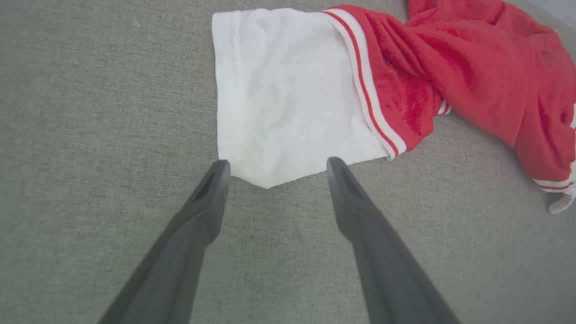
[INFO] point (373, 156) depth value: 185 mm
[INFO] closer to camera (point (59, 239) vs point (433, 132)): point (59, 239)
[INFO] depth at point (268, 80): 158 mm
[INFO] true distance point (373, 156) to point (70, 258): 197 mm
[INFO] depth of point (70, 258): 129 mm
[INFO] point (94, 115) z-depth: 140 mm
